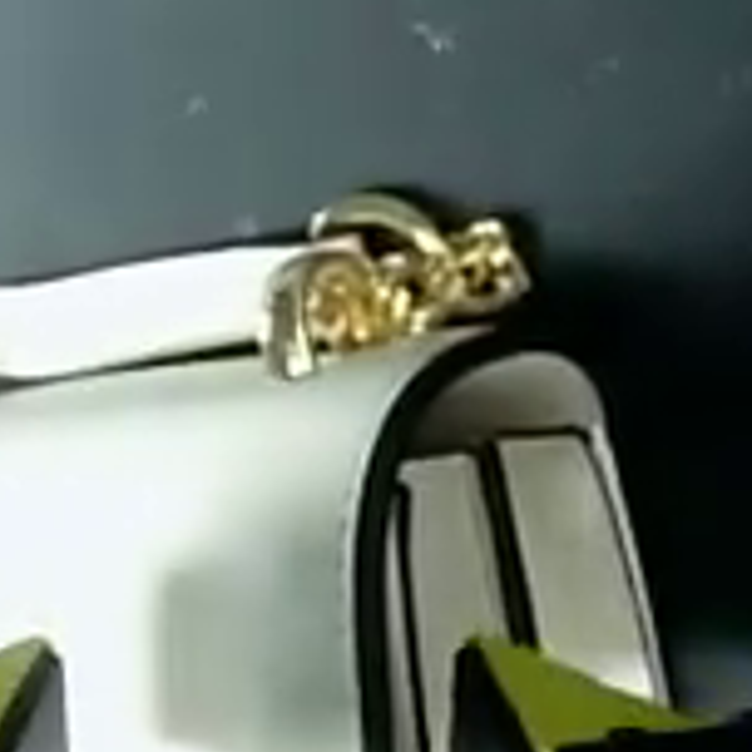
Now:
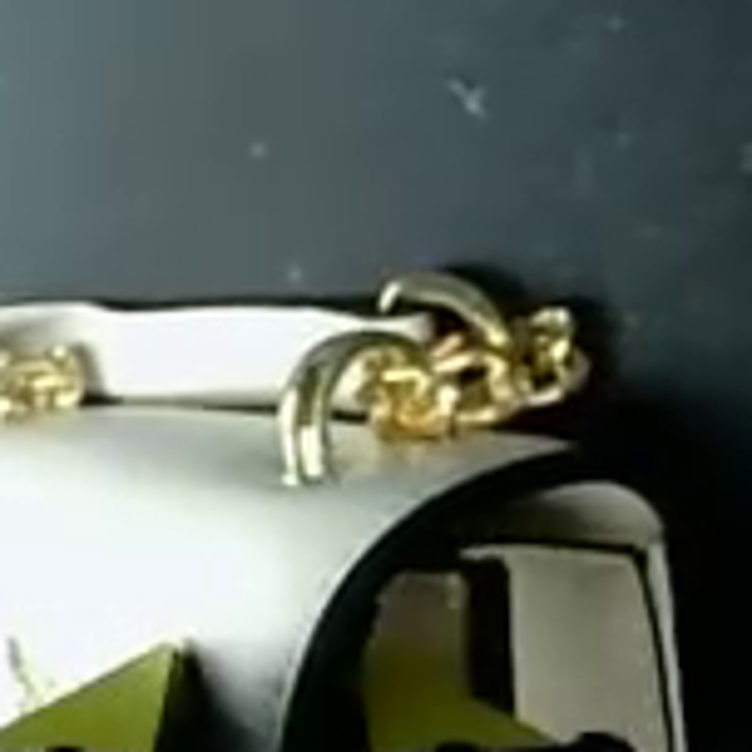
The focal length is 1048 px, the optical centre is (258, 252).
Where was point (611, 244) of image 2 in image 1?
[593, 169]
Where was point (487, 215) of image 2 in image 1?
[457, 151]
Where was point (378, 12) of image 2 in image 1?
out of view
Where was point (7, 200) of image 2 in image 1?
out of view
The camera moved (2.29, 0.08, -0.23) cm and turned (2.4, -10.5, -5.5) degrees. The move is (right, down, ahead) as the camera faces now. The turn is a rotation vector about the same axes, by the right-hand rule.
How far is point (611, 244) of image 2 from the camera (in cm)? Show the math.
Same point in image 1: (593, 169)
Lens distortion: too large to triangulate
Estimated depth: about 11.8 cm
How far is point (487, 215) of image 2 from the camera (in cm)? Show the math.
Same point in image 1: (457, 151)
Lens distortion: small
With the camera's turn undone = (457, 151) rotated by (-2.4, 10.5, 5.5) degrees = (672, 221)
Shift in x = 672 - 487 = 185 px
Pixels from centre = 672 - 258 = 414 px
Depth = (focal length * move right - pixels from centre * move ahead) / shift = (1048 * 2.29 - 414 * (-0.23)) / 185 = (2399.92 - (-95.22)) / 185 = 2495.14 / 185 = 13.5 cm
